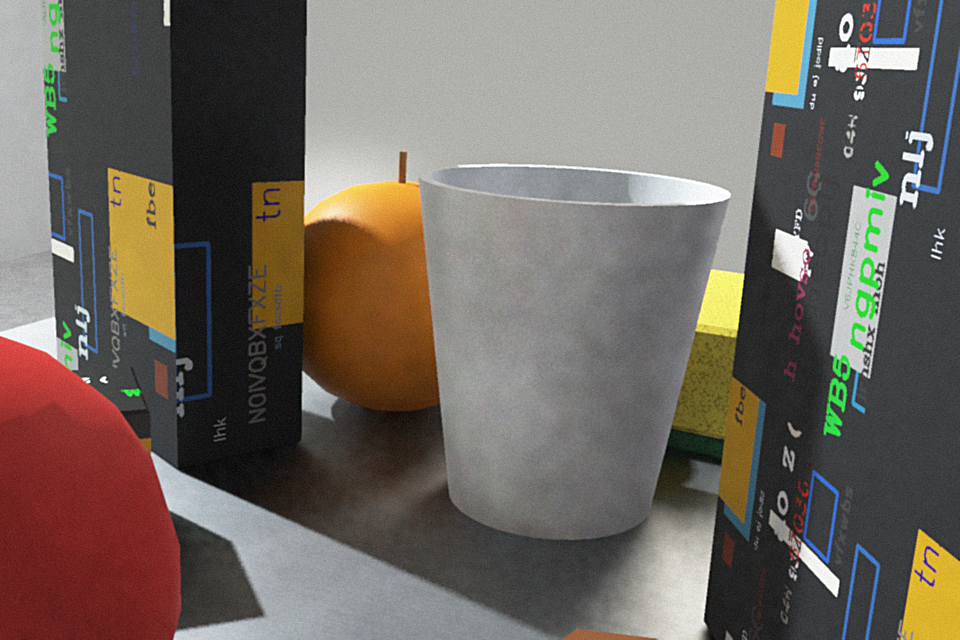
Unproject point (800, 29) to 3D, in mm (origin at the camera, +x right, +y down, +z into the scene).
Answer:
(56, -51, 185)

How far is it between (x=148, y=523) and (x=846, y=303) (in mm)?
109

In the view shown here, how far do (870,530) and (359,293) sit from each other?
183 millimetres

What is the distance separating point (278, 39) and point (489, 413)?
11.6 cm

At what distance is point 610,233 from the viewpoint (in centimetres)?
23.3

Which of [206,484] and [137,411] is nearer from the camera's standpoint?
[137,411]

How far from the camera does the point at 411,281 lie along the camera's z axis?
0.310 metres

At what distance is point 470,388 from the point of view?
0.258 metres

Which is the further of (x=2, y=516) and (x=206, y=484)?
(x=206, y=484)

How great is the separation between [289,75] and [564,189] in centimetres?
8.3

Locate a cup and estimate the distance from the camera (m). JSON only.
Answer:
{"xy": [562, 336], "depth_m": 0.242}

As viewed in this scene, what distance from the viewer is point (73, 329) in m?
0.339

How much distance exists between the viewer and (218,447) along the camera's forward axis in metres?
0.298

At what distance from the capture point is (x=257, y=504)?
0.273 metres

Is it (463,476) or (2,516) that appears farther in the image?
(463,476)

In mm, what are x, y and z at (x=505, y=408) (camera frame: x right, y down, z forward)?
(6, 21, 253)

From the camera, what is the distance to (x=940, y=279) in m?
0.142

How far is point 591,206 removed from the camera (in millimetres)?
230
